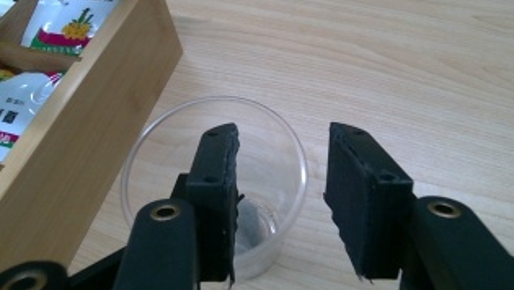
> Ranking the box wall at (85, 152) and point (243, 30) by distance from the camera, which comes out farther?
point (243, 30)
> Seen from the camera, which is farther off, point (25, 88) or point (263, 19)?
point (263, 19)
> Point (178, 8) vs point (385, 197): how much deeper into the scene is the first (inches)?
9.7
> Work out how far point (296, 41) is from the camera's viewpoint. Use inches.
11.4
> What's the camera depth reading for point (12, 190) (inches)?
6.4
